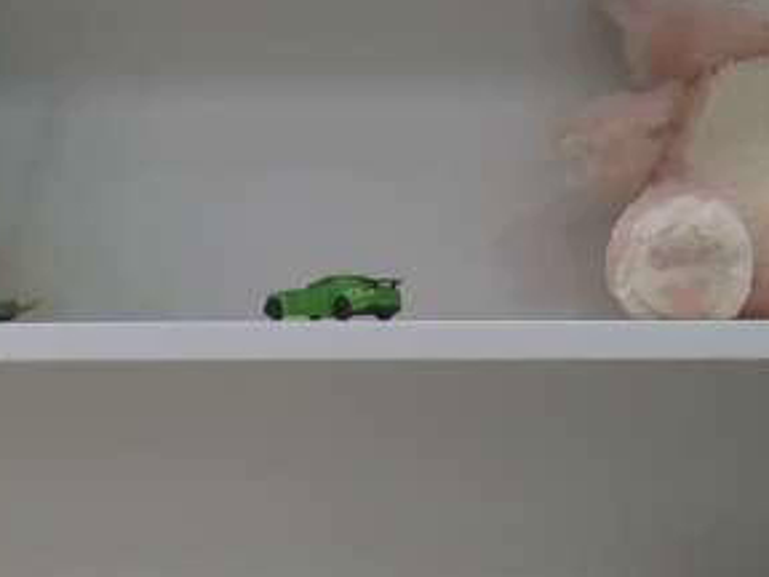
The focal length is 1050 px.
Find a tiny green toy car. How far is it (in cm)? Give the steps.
Pixel: (340, 295)
Edges: (268, 297), (399, 297)
Size in pixels = 399 − 268 = 131 px
Real size ≈ 7.5 cm
Depth = focal length × real size ÷ size in pixels = 1050 × 7.5 ÷ 131 = 60.1 cm
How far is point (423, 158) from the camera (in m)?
0.720
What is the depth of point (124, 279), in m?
0.735
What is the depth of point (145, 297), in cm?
73.6
